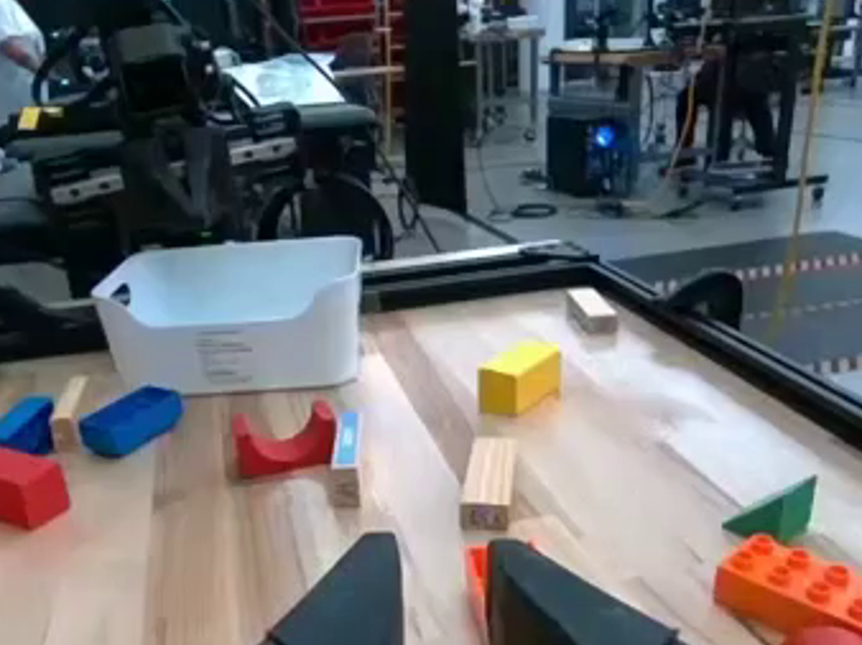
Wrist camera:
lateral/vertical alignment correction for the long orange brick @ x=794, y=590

The in-plane displacement between the gripper axis and the long orange brick @ x=794, y=590 amounts to 16.1 centimetres to the right and 12.3 centimetres down.

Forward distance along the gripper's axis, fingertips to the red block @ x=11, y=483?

Along the gripper's pointing direction, the red block @ x=11, y=483 lies ahead of the fingertips by 31.5 centimetres.

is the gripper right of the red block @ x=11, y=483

yes

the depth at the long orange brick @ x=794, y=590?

The camera is separated from the long orange brick @ x=794, y=590 by 33.4 centimetres.

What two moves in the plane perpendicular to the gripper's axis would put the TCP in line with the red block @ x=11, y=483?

In the end effector's frame, pointing the fingers straight at the red block @ x=11, y=483 calls for a shift of 20.8 centimetres to the left and 13.0 centimetres down.

